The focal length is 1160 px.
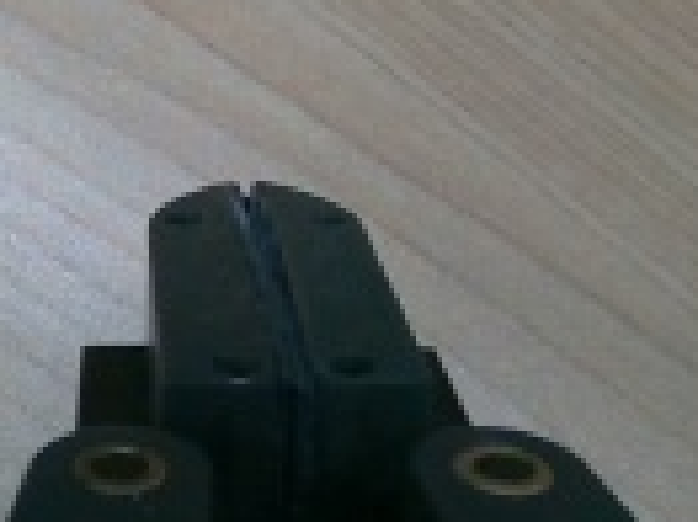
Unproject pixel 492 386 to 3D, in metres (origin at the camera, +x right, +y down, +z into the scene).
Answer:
(0.016, 0.014, 0.139)

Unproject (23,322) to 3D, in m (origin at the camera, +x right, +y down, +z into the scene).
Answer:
(-0.038, 0.007, 0.132)

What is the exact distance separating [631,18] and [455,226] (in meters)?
0.038

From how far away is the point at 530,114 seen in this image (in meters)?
0.151

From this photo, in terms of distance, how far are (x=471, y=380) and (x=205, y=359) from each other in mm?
66

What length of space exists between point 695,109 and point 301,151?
0.166 ft

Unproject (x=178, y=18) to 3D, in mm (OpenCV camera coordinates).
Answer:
(-22, -31, 147)

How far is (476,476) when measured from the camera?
74mm

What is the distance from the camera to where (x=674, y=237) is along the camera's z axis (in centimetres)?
14.9

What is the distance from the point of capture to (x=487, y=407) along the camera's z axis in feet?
0.455

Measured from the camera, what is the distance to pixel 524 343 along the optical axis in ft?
0.465

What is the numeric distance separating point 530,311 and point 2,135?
0.067 m

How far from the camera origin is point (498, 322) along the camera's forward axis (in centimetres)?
14.2

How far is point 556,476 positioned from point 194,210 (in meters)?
0.041

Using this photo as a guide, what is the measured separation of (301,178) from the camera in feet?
0.470

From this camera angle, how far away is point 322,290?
0.287 ft

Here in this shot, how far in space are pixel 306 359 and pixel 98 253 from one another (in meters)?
0.063

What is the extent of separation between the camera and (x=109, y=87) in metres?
0.143
